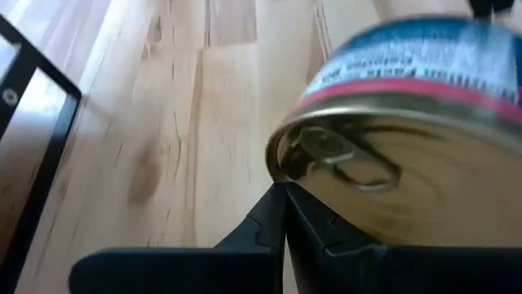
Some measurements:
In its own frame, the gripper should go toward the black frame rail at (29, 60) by 0.14 m left and 0.05 m up.
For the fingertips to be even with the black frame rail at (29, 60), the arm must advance 0.06 m.
